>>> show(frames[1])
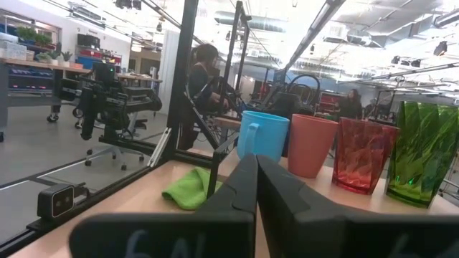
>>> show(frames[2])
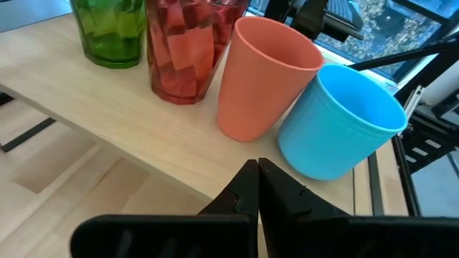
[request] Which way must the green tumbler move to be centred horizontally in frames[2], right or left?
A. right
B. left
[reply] A. right
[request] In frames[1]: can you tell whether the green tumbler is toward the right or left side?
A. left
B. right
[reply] B. right
